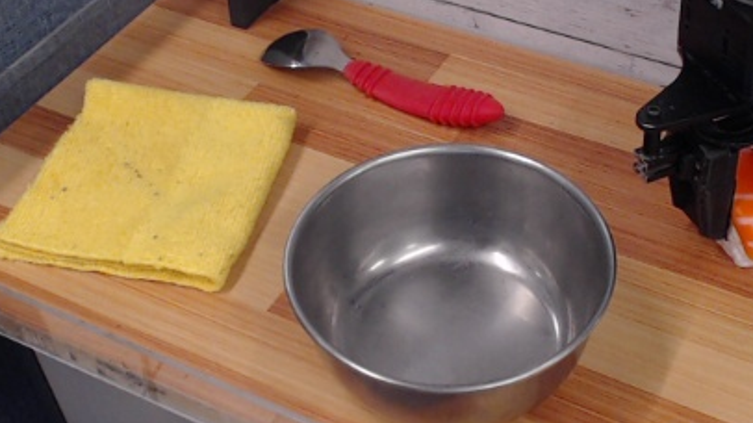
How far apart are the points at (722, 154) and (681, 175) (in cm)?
3.6
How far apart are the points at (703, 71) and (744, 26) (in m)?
0.035
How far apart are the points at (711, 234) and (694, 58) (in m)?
0.070
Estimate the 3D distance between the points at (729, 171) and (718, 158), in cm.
1.1
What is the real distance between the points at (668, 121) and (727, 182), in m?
0.040
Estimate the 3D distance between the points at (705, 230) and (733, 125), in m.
0.044
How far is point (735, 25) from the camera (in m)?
0.400
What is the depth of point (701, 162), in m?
0.419
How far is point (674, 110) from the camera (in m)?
0.411
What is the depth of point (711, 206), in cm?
43.4
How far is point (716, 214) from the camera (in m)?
0.439
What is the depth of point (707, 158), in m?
0.416
